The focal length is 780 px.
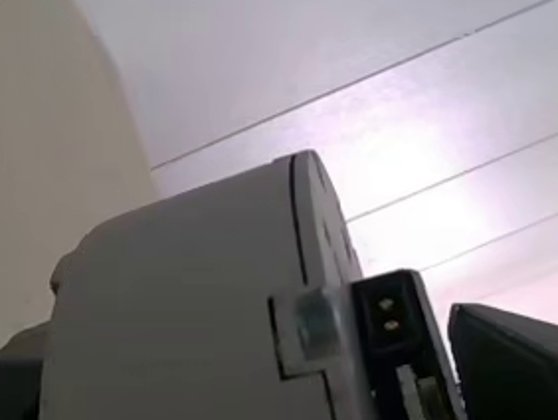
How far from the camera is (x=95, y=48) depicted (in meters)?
0.707

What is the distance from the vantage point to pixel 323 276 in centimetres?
7.9

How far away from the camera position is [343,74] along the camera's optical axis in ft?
2.762

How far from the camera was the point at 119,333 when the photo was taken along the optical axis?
0.254 feet

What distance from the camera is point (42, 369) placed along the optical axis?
0.077 meters

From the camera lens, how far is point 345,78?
33.21 inches

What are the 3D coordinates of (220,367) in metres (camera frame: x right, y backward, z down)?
(-0.006, -0.072, 0.015)

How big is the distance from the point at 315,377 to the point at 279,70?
0.766 m

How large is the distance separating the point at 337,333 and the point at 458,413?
0.047ft

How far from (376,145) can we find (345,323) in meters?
0.828

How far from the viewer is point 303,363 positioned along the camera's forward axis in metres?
0.071

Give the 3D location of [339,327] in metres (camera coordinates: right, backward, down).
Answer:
(0.006, -0.074, 0.011)

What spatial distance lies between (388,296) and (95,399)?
3.3cm

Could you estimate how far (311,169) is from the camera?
0.094m

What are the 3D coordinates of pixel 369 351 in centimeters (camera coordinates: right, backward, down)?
(0.9, -7.9, 1.4)

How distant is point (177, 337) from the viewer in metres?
0.076

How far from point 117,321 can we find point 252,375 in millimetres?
17
